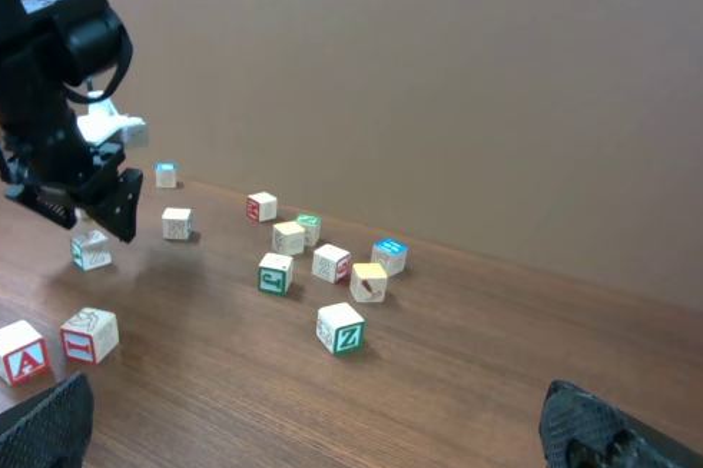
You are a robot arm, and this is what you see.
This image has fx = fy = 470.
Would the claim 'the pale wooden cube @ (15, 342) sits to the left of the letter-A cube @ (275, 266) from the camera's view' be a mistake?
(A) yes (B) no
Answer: B
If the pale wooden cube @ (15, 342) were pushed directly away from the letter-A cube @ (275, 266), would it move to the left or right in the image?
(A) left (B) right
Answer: A
